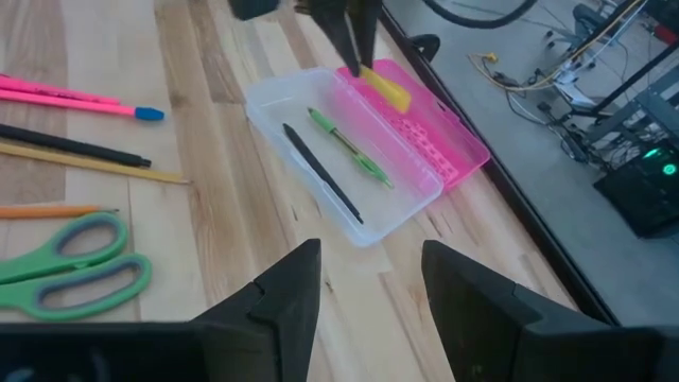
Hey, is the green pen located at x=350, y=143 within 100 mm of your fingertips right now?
nope
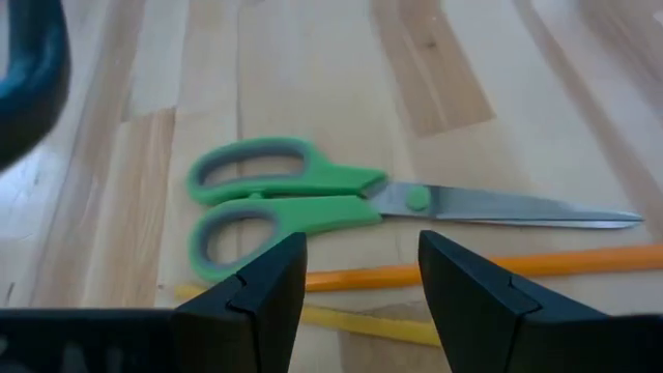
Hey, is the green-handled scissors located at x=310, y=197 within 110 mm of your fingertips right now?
yep
